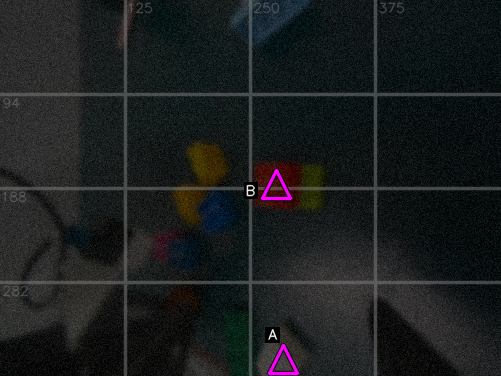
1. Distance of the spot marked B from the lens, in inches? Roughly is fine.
7 inches.
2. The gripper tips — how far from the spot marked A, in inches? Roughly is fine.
4 inches.
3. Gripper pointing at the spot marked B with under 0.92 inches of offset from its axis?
Yes.
